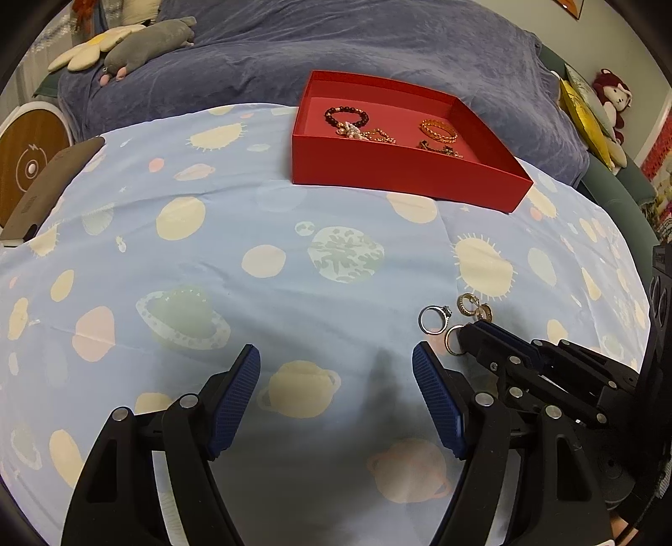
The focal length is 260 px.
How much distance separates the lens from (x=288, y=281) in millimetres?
163

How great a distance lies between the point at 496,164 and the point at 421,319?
23.7 centimetres

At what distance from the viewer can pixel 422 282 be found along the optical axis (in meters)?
0.178

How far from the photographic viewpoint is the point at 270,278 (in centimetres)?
16.3

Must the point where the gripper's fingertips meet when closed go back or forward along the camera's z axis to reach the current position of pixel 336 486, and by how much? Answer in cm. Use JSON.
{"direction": "back", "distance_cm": 2.5}

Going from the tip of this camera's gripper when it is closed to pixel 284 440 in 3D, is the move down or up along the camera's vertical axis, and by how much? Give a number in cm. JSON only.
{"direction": "down", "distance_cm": 4.8}

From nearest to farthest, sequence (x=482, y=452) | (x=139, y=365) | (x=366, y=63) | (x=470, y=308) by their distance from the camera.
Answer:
(x=482, y=452)
(x=139, y=365)
(x=470, y=308)
(x=366, y=63)

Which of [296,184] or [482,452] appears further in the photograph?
[296,184]

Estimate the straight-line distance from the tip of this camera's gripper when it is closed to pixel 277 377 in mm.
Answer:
37

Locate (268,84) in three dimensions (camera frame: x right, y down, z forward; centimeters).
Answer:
(-19.6, -55.8, 55.9)

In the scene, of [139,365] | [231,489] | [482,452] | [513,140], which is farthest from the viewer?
[513,140]

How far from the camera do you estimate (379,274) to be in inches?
6.91

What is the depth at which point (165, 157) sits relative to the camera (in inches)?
8.53

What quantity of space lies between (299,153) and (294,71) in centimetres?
60.5

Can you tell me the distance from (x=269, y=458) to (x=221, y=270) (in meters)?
0.119

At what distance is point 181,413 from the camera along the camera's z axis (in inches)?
2.53

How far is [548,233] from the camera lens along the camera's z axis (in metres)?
0.241

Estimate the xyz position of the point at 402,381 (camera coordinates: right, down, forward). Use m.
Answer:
(0.038, 0.058, 0.141)

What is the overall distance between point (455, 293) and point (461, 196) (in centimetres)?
10.8

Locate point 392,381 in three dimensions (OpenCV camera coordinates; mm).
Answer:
(32, 57, 141)

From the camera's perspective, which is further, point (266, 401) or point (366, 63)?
point (366, 63)

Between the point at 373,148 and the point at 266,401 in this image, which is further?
the point at 373,148

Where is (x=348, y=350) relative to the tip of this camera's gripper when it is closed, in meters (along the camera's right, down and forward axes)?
(0.007, 0.004, 0.017)

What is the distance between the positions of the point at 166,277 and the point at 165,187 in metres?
0.105

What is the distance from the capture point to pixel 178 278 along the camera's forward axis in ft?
0.501

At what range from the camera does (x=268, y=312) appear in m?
0.151

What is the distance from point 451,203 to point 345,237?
12.3cm
